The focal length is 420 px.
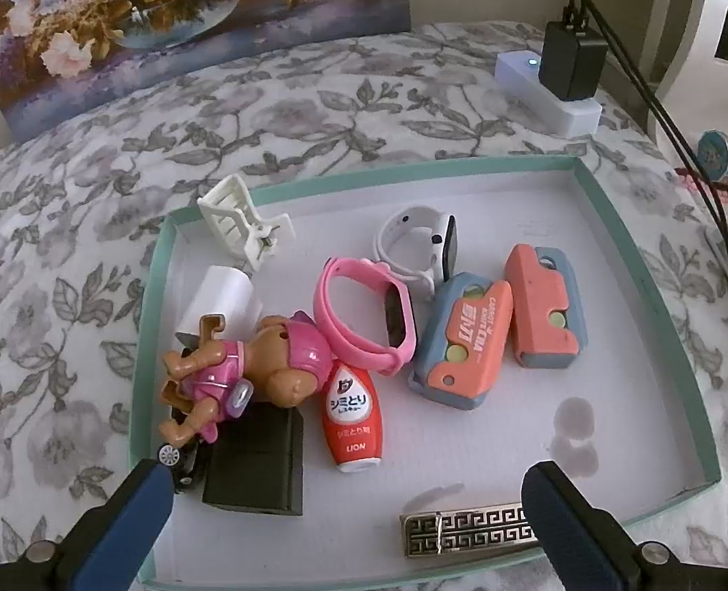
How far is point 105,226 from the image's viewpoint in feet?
1.04

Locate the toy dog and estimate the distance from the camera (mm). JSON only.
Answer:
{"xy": [240, 377], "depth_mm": 173}

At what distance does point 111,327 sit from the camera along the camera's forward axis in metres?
0.26

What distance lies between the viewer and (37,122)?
1.481 feet

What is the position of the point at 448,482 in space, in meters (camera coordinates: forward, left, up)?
(0.188, -0.042, -0.090)

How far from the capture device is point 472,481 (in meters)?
0.19

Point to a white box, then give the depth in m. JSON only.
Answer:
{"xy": [548, 93], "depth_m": 0.326}

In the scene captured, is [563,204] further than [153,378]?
Yes

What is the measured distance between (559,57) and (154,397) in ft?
1.30

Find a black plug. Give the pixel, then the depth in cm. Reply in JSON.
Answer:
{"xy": [571, 55], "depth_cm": 27.7}

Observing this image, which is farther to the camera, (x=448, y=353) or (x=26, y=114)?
(x=26, y=114)

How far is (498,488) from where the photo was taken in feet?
0.60

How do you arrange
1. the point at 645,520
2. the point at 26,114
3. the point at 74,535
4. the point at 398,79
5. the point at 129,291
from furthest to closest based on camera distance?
the point at 26,114 → the point at 398,79 → the point at 129,291 → the point at 645,520 → the point at 74,535

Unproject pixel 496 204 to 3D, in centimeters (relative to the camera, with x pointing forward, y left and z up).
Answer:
(28.3, -9.3, 6.5)

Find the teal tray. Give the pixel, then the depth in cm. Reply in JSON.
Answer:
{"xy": [671, 336], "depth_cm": 19.6}

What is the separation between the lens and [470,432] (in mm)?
201

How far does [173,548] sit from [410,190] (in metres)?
0.27

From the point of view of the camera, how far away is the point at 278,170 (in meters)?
0.33

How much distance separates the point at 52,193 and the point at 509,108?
0.48 meters

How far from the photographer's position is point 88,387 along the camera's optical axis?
0.23 meters

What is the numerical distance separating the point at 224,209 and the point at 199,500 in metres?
0.16
